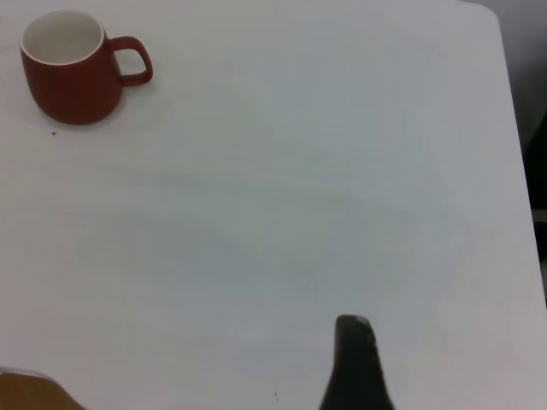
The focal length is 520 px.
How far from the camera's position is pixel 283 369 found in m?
0.454

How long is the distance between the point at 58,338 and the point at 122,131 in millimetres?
230

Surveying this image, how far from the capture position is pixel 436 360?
468 mm

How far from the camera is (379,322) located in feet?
1.579

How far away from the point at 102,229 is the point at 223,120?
18.2 centimetres

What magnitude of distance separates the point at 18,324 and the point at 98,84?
242 millimetres

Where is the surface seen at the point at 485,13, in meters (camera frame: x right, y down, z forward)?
(0.295, -0.267, 0.713)

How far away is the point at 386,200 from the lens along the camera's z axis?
1.803 ft

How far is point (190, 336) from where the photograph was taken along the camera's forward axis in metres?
0.462

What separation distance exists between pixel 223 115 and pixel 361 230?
0.203m

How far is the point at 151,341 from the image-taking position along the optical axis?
0.458m

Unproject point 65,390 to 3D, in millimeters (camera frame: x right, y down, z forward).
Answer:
(-168, 150, 433)

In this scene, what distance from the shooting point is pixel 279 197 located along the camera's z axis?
0.541m

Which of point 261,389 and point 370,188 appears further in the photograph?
point 370,188

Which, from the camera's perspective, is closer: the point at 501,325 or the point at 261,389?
the point at 261,389

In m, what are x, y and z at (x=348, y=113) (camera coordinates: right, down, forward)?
(0.093, -0.112, 0.607)

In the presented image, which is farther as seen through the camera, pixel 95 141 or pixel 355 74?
pixel 355 74

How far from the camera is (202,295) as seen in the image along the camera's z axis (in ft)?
1.582

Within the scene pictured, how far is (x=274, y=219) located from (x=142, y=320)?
0.161 meters

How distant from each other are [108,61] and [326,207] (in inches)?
10.51

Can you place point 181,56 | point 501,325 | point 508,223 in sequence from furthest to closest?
point 181,56
point 508,223
point 501,325

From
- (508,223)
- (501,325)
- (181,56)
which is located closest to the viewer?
(501,325)

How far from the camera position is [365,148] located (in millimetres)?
582
